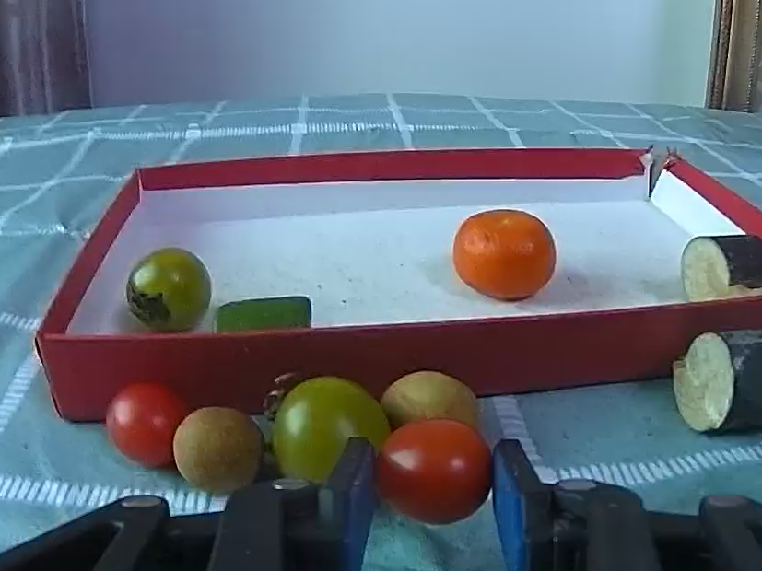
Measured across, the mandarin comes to 5 cm.
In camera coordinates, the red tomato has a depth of 19 cm.
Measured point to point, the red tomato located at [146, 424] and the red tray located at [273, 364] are 4 cm apart.
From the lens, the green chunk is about 22 cm away.
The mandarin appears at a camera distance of 29 cm.
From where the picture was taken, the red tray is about 21 cm away.
